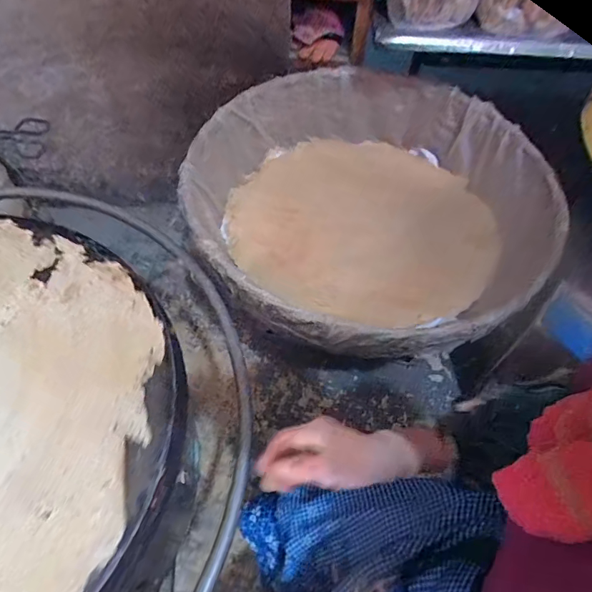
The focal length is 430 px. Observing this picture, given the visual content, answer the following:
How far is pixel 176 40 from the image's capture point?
1076 mm

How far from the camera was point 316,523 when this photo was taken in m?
0.580

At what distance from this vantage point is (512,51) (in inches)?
34.53

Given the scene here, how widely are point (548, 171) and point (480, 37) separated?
11.28 inches

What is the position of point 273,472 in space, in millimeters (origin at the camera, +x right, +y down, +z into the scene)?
(-23, 183, 437)

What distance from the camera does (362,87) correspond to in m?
1.075

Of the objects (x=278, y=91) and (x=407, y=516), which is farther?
(x=278, y=91)

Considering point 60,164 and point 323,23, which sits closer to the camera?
point 323,23

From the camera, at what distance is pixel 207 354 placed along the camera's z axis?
114.3cm

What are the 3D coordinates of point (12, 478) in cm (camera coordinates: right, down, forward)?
(-31.4, 20.2, 46.1)

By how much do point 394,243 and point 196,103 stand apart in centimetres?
68.7

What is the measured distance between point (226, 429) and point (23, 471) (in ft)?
1.996

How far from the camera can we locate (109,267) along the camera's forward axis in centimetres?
62.3

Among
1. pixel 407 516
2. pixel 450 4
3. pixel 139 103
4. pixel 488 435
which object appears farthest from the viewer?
pixel 139 103

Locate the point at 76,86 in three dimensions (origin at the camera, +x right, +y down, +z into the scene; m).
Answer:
(-0.587, -0.560, 1.170)

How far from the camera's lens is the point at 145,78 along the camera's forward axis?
3.778ft

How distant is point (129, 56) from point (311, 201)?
1.947 ft

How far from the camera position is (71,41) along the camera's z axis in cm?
108.1

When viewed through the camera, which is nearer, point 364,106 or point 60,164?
point 364,106

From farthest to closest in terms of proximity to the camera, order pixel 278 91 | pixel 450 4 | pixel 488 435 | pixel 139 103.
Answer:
pixel 139 103
pixel 278 91
pixel 450 4
pixel 488 435

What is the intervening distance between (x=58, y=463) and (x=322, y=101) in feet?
3.344

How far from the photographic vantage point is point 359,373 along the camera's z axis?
1128 millimetres
